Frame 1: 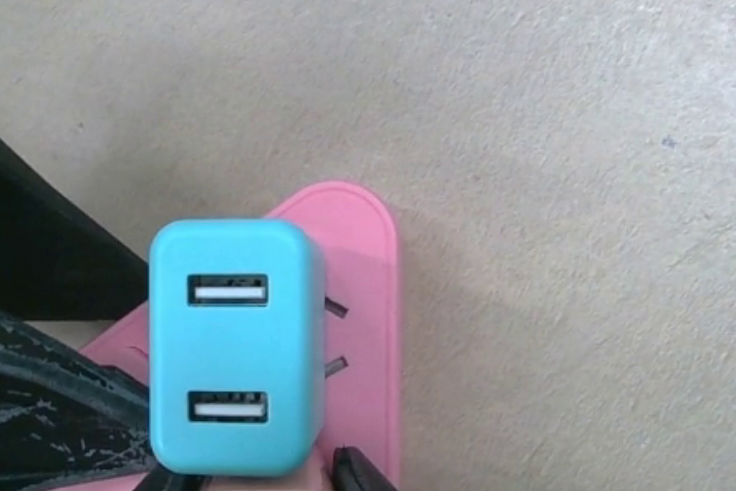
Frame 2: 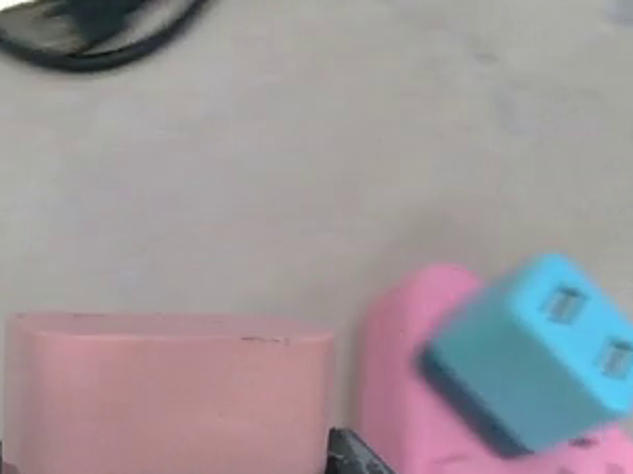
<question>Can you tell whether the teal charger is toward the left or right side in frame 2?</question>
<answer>Right</answer>
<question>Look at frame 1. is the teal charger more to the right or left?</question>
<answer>Left</answer>
